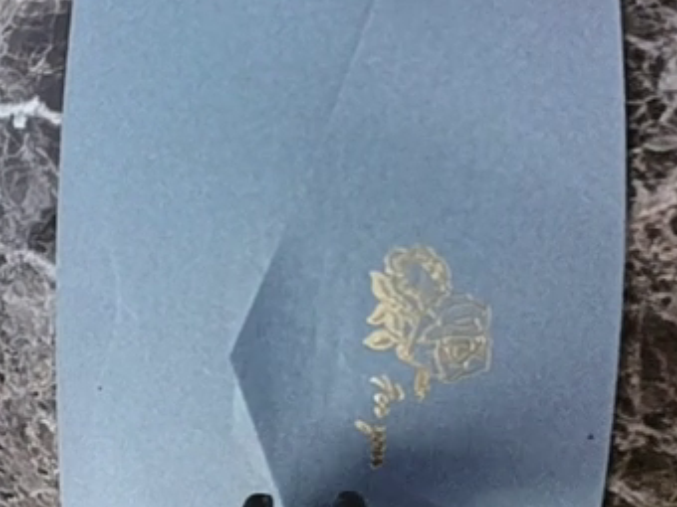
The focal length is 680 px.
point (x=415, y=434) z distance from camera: 108 mm.
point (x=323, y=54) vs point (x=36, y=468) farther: Point (x=36, y=468).
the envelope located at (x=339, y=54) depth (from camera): 112 mm.
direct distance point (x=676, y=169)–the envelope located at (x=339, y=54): 58 mm.
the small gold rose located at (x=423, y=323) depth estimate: 107 mm.
